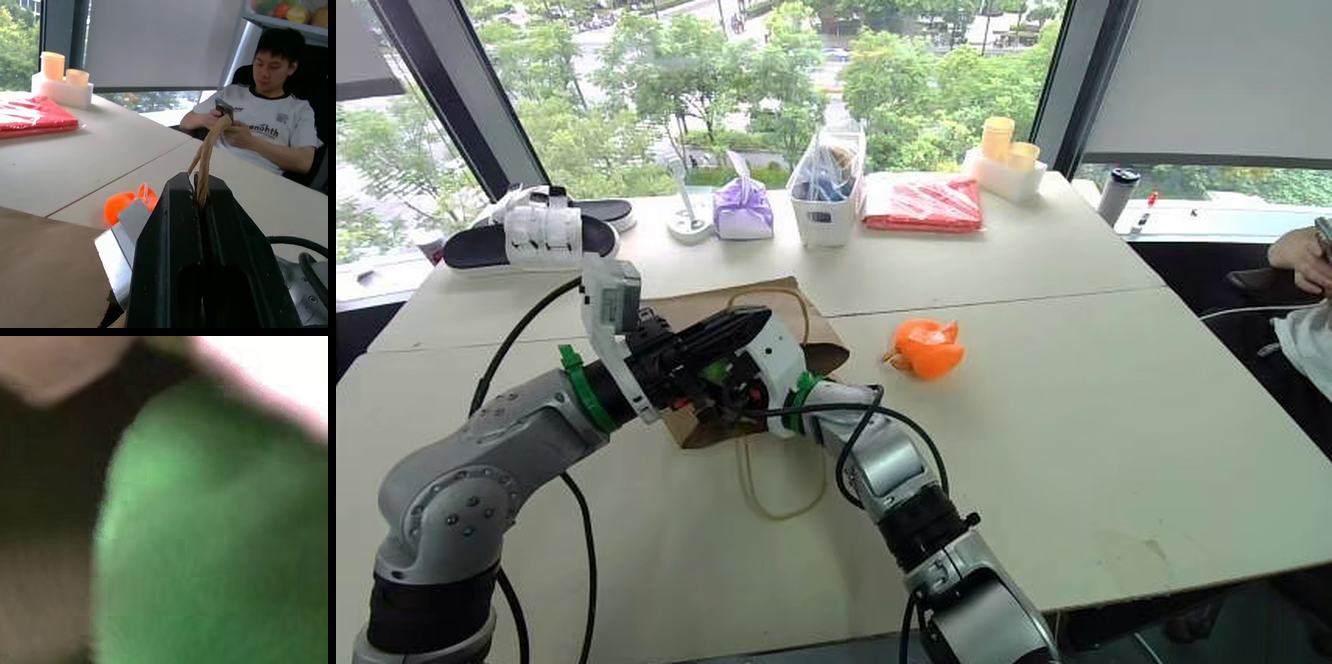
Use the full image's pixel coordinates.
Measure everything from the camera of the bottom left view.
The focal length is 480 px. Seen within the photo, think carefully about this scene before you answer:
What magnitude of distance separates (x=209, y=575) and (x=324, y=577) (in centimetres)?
1.5

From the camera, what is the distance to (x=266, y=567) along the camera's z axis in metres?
0.06

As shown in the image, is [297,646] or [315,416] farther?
[315,416]

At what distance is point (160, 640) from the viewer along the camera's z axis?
62 mm

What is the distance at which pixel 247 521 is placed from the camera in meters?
0.06

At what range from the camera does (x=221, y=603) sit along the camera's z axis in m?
0.06

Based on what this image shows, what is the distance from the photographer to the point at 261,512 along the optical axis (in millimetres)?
62

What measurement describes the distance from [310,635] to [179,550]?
2.0 centimetres

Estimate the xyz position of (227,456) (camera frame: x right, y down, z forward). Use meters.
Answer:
(0.009, -0.006, 0.067)

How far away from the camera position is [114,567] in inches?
2.70

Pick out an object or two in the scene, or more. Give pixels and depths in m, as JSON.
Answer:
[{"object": "lime-green plush toy", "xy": [255, 604], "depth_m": 0.059}]

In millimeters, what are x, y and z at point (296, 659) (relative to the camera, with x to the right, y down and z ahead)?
(17, 20, 58)

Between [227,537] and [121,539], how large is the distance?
1.6 cm

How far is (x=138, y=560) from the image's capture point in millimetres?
66

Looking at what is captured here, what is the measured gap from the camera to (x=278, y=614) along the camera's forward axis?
0.06 m
